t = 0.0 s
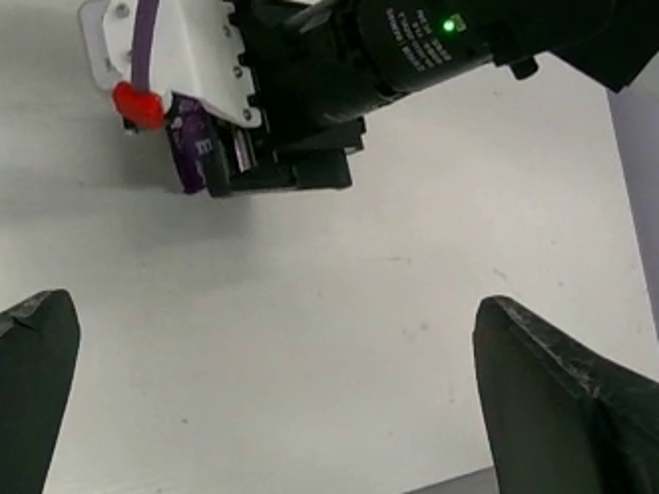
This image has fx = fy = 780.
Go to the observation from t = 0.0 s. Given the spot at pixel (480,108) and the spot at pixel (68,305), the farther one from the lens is the spot at pixel (480,108).
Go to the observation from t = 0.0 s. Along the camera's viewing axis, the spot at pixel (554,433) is ten centimetres out.
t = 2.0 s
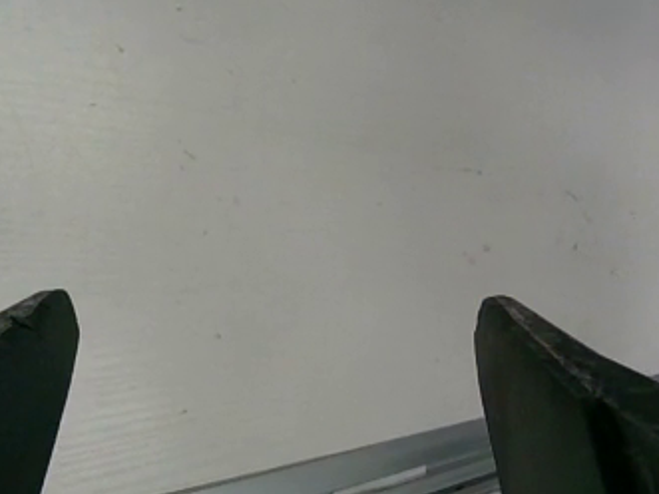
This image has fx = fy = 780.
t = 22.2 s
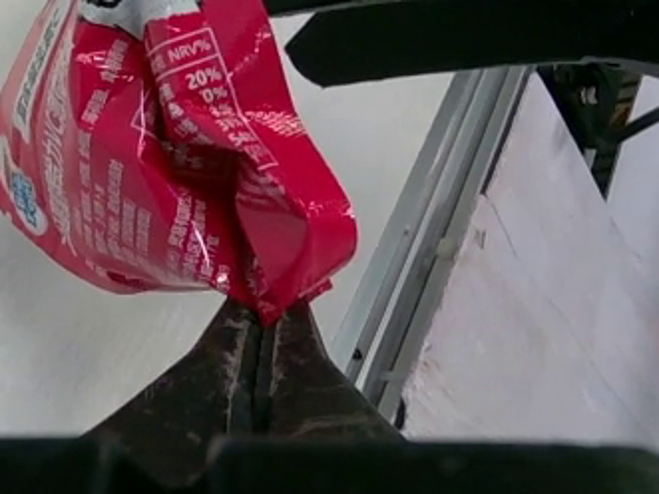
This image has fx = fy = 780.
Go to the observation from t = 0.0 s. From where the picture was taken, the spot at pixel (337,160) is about forty-three centimetres away.
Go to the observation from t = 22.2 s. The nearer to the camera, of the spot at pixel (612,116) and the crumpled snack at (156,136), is the crumpled snack at (156,136).
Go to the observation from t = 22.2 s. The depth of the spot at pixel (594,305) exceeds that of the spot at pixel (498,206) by eight centimetres.
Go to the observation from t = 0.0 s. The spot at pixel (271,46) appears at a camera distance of thirty-six centimetres.
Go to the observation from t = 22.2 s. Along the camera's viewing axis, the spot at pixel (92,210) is thirteen centimetres out.
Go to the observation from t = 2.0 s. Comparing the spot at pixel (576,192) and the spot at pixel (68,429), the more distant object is the spot at pixel (576,192).
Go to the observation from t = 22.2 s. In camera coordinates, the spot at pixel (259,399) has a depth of nine centimetres.
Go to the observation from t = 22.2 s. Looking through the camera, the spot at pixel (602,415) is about forty-six centimetres away.
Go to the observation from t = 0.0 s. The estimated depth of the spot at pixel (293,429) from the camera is forty-seven centimetres.
